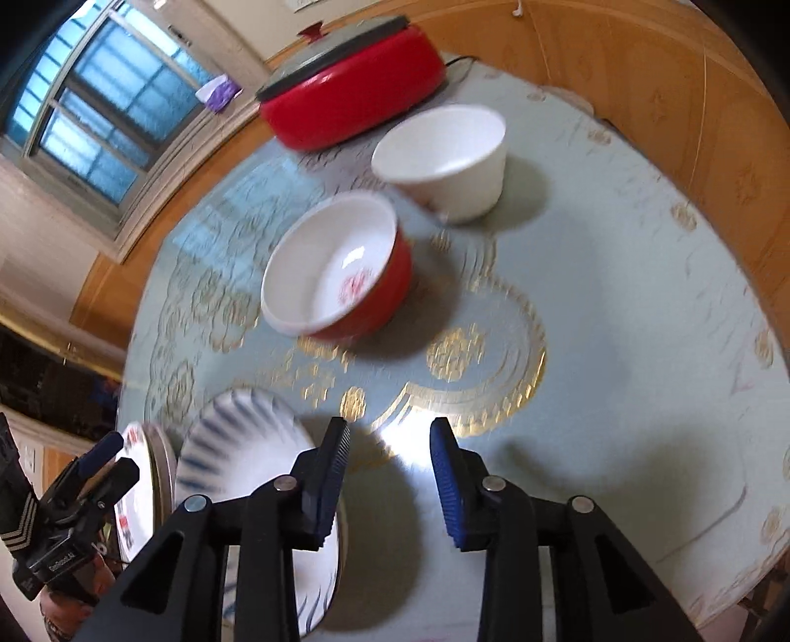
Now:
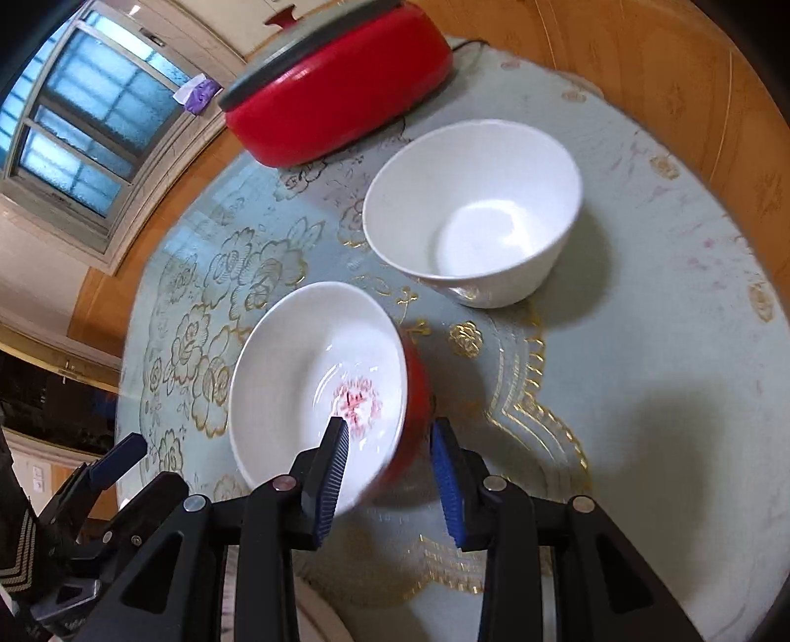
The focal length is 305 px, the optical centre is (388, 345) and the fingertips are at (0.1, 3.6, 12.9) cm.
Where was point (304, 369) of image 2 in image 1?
[321, 270]
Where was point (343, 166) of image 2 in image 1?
[354, 150]
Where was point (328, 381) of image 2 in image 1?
[338, 276]
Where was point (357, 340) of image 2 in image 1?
[364, 239]
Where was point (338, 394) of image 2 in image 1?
[345, 284]
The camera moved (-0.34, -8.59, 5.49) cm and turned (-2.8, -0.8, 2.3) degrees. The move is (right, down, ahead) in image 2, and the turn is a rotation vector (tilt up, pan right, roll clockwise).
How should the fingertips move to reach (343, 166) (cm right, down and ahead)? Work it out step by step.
Match in image 1: (354, 150)
Lens distortion: too large to triangulate
Depth ≈ 26.9 cm
Right of the camera ≈ -4.6 cm
Down from the camera ≈ -18.2 cm
From the fingertips = (right, down, depth) - fingertips = (-4.6, -18.2, 26.9) - (0.1, 3.6, 12.9) = (-4.7, -21.8, 14.0) cm
Between the fingers? no
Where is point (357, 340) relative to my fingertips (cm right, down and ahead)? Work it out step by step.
Match in image 1: (364, 239)
Lens distortion: small
Without the rotation = (364, 239) rotated by (2.8, 0.8, -2.3) degrees = (363, 223)
Disparity in y = 223 - 340 = -117 px
Pixels from centre = 223 - 345 = -122 px
Depth = (focal length · move down - pixels from centre · move ahead) / disparity = (305 · (-8.59) - (-122) · 5.49) / (-117) = (-2619.95 - (-669.78)) / (-117) = -1950.17 / (-117) = 16.7 cm
Right of the camera = (x - centre x) · depth / focal length = (357 - 388) · 16.7 / 305 = -1.7 cm
Down from the camera = (y - centre y) · depth / focal length = (340 - 345) · 16.7 / 305 = -0.3 cm
From the fingertips = (right, down, depth) - fingertips = (-1.7, -0.3, 16.7) - (0.1, 3.6, 12.9) = (-1.8, -3.9, 3.8) cm
Between the fingers? no
